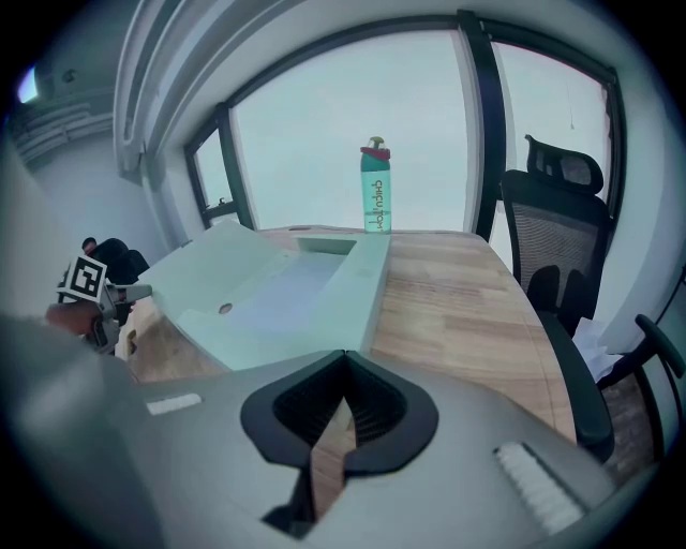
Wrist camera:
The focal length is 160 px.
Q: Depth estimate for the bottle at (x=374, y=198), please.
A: 38 centimeters.
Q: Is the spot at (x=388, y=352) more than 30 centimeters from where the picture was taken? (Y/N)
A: N.
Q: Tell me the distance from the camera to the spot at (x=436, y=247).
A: 38 centimeters.
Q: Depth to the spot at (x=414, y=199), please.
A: 73 centimeters.
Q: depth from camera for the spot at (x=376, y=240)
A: 30 centimeters.
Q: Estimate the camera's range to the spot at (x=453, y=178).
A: 60 centimeters.
